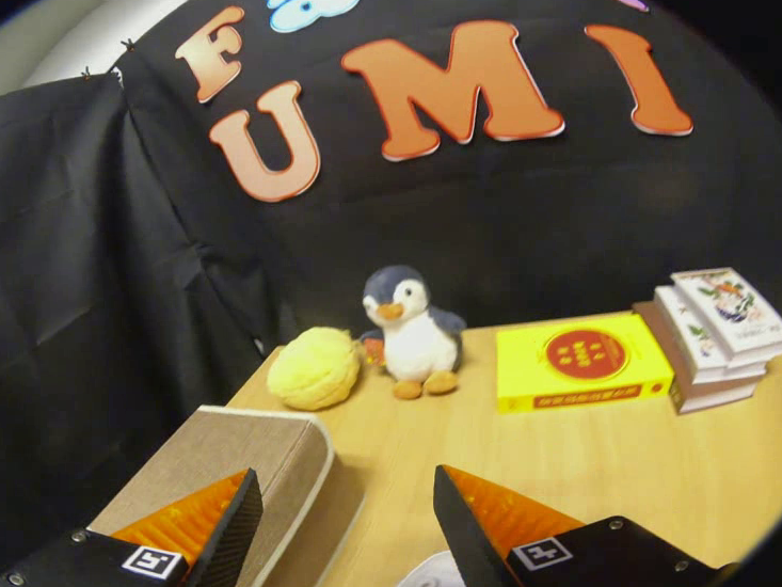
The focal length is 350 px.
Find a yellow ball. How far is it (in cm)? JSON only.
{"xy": [315, 367], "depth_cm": 55.5}
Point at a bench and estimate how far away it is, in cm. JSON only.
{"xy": [608, 465], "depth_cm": 29.1}
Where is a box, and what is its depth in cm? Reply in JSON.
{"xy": [242, 458], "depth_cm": 30.3}
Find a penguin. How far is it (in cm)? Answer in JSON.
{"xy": [411, 332], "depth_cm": 52.5}
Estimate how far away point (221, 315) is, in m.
1.061
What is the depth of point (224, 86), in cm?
64.9
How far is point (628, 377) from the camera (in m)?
0.353
